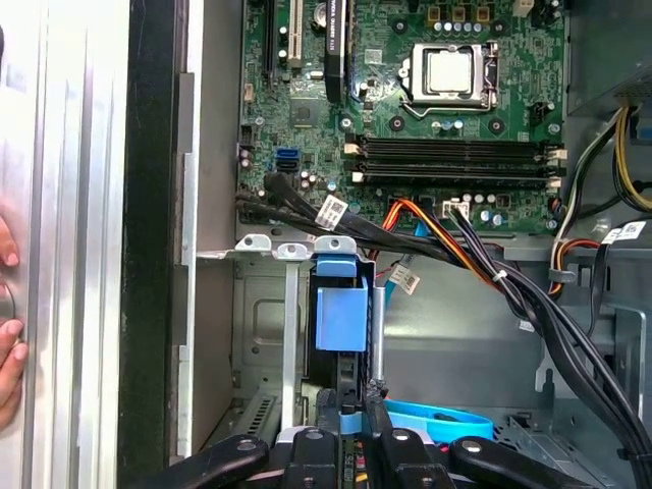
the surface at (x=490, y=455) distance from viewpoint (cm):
10.0
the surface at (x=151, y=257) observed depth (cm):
15.2
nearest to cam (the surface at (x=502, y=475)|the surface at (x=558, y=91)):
surface at (x=502, y=475)
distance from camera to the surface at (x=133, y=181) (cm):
15.2
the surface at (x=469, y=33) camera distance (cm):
30.3
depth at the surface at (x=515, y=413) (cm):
32.0
